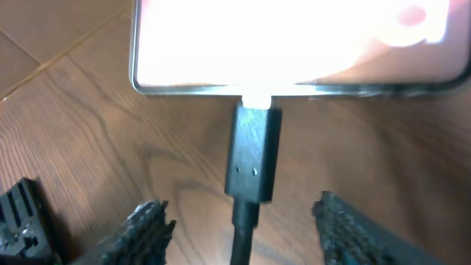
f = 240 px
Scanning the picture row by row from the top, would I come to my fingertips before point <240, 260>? Yes.
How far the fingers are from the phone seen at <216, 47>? 6.6 centimeters.
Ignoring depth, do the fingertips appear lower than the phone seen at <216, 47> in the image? Yes.
